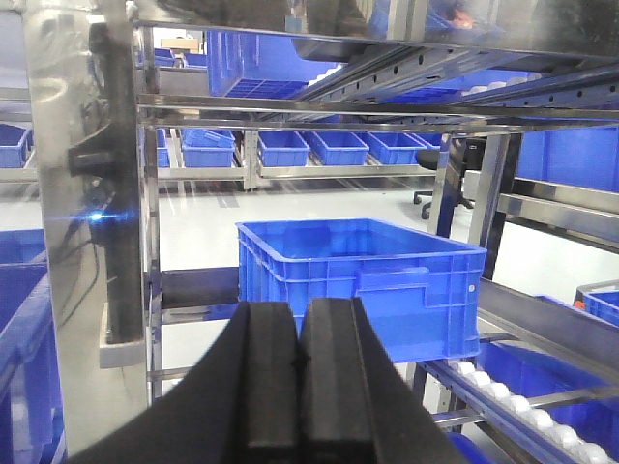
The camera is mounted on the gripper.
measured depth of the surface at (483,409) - 64 centimetres.
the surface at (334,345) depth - 10 centimetres.
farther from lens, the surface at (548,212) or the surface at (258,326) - The surface at (548,212).
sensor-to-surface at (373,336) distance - 10 centimetres.
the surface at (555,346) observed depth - 83 centimetres.
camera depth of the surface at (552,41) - 27 centimetres.
